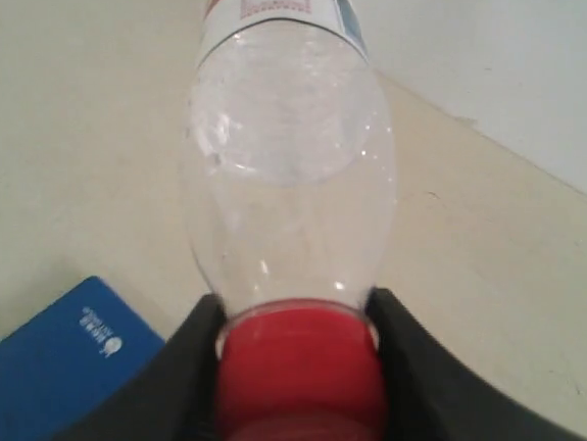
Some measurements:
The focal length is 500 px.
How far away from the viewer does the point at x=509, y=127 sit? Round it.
21 inches

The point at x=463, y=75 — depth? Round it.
21 inches

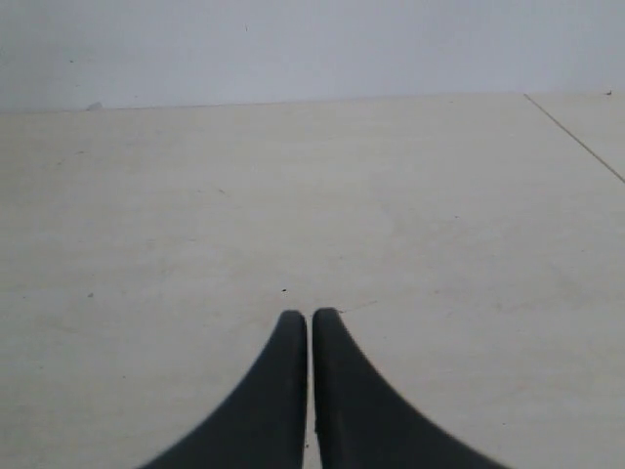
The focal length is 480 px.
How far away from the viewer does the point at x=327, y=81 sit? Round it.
27 inches

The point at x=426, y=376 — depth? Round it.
12 inches

